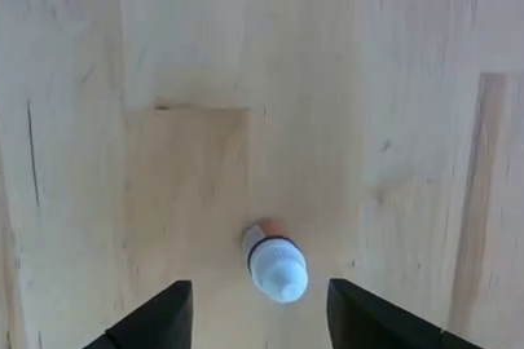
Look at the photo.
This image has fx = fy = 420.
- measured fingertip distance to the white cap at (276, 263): 0.022m.
